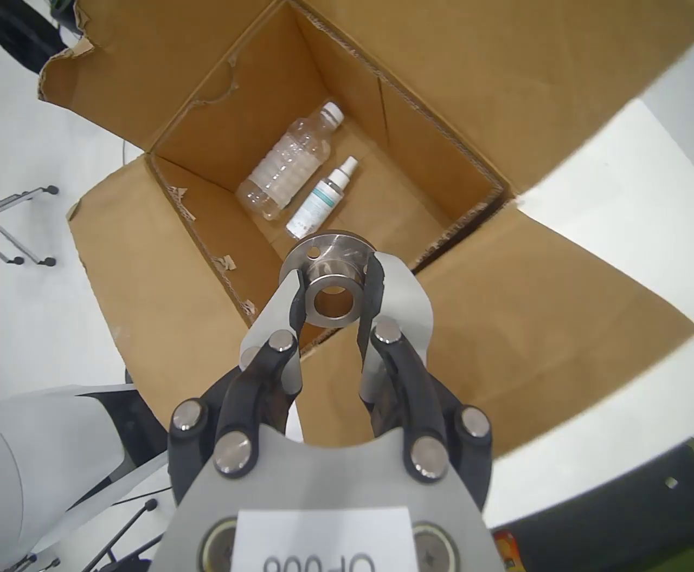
(1) Camera-wise, the surface at (307, 453) or the metal bushing located at (328, 253), which is closer?
Solution: the surface at (307, 453)
(2) Tell me the distance between the camera and the surface at (604, 298).
Solution: about 11.6 centimetres
(3) Does the gap between the lens and the surface at (81, 64) exceed 8.1 centimetres? True or false?
Solution: true
(4) what depth is the surface at (178, 188) at
Solution: about 29.7 centimetres
